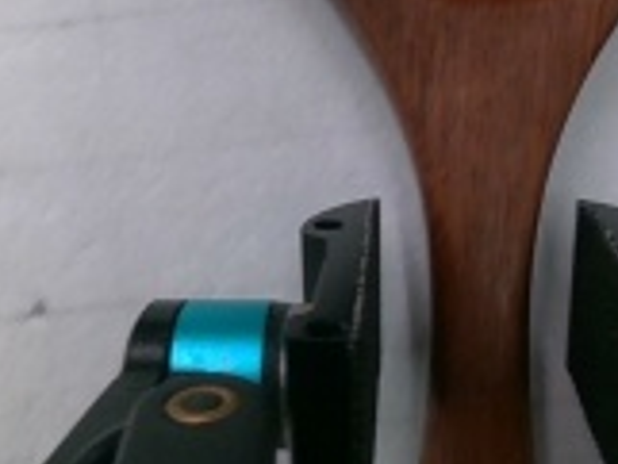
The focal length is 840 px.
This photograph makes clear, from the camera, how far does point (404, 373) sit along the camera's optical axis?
0.341 ft

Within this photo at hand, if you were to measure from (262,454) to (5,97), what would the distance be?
3.01 inches

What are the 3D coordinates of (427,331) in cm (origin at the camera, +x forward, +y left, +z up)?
(10.1, -1.5, -1.2)

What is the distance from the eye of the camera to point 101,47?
11.8 centimetres

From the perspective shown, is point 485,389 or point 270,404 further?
point 485,389

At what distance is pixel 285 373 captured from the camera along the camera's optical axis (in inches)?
2.84

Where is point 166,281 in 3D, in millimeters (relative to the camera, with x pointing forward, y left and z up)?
(115, 19, -7)

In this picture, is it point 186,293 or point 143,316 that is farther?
point 186,293

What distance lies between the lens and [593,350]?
0.281ft

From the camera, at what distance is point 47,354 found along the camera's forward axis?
116 millimetres

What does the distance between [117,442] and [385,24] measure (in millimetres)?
52

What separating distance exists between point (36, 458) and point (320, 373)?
0.06 metres

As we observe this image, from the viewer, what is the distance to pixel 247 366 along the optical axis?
7.4 centimetres

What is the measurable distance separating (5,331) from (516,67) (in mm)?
76

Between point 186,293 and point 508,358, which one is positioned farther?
point 186,293

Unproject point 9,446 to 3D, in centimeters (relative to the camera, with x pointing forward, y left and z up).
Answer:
(11.6, 4.0, -2.9)

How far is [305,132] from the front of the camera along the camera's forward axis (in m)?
0.11

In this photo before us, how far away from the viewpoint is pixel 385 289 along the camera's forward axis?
0.349ft

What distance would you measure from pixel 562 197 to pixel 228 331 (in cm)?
5.5

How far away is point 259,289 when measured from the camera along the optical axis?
114mm

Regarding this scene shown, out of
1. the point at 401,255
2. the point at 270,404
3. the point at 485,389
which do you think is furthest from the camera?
the point at 401,255

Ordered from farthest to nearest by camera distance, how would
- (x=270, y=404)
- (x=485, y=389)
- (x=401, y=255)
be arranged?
(x=401, y=255) → (x=485, y=389) → (x=270, y=404)

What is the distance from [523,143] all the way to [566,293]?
0.070 ft
